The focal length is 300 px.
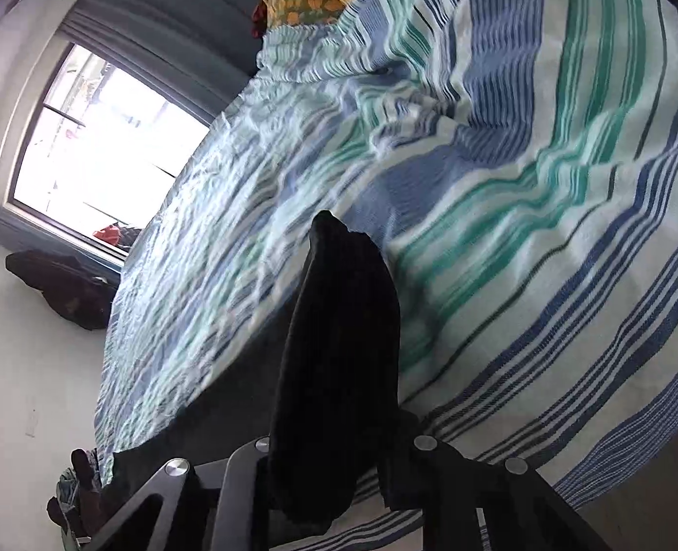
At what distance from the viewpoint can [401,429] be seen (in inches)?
3.23

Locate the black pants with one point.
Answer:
(339, 355)

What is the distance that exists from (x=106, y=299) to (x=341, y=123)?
127.42 inches

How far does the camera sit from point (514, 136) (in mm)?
156

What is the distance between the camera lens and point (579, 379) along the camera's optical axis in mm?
73

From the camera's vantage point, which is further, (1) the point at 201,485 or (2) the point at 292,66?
(2) the point at 292,66

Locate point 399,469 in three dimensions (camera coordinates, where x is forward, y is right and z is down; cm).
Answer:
(6.5, 1.6, 5.1)

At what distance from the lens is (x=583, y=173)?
4.06 inches

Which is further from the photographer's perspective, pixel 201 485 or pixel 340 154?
pixel 340 154

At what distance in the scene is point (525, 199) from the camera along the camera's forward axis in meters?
0.131

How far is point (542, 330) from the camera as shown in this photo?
90 mm

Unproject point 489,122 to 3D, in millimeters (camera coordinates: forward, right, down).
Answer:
(170, 103, -111)

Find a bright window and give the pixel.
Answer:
(96, 141)

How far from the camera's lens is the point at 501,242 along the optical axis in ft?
0.385

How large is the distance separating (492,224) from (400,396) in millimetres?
94

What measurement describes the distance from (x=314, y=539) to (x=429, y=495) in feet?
0.425

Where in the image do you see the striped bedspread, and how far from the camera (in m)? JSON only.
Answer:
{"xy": [558, 194], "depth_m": 0.118}

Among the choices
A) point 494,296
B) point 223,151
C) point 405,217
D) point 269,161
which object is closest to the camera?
point 494,296

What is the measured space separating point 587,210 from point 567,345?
0.210ft

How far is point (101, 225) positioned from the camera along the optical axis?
2802 millimetres
